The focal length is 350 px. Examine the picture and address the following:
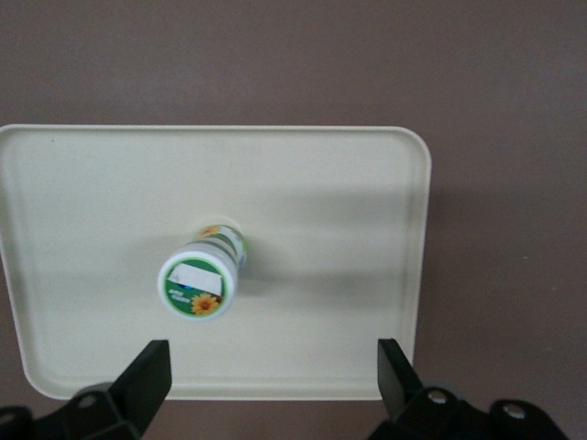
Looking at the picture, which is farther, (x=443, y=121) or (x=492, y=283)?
(x=492, y=283)

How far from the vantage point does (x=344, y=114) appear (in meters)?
0.30

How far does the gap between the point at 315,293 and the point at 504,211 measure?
19.3cm

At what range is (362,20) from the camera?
0.29 metres

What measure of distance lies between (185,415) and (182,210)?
225 millimetres

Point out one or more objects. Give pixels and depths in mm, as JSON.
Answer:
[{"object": "green gum", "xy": [200, 283], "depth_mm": 246}, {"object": "cream tray", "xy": [322, 175], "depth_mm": 315}]

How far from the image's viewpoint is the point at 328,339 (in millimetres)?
353

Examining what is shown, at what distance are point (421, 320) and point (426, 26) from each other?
268 millimetres

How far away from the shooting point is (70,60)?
0.958 feet

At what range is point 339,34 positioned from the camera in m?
0.29

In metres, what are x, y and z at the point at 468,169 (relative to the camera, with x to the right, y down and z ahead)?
(0.154, -0.046, 0.317)

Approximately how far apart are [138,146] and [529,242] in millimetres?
371

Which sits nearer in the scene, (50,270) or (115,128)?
(115,128)

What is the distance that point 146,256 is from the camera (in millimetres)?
330

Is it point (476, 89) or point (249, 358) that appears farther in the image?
point (249, 358)

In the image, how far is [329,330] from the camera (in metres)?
0.35

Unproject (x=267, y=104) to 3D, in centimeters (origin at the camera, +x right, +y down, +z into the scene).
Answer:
(-2.6, -9.9, 30.2)

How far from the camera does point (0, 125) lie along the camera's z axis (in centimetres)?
30.3
